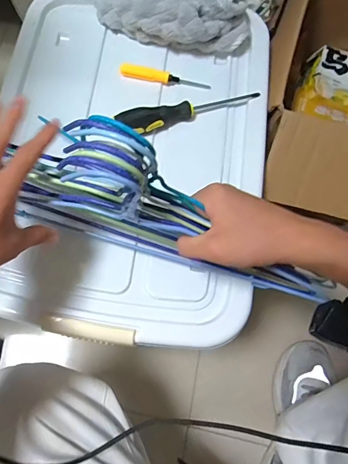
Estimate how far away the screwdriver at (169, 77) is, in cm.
52.4
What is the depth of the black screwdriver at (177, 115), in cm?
50.2
